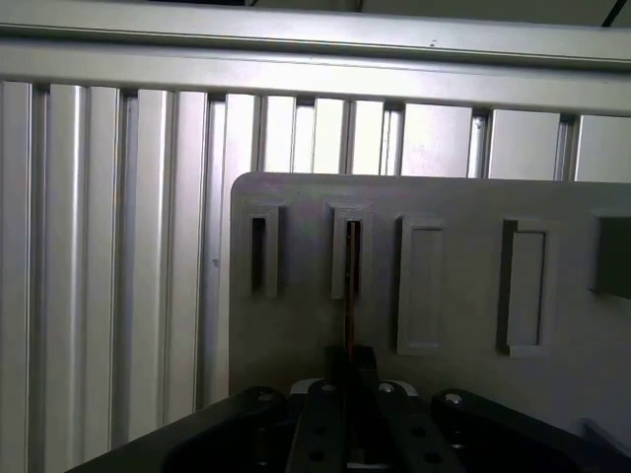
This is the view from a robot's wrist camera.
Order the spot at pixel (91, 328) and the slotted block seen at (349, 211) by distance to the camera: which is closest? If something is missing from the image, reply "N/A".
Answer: the slotted block seen at (349, 211)
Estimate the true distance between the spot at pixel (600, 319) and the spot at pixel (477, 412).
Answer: 103 millimetres
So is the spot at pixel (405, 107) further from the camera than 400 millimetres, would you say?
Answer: nope
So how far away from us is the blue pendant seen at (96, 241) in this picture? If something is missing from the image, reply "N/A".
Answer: N/A
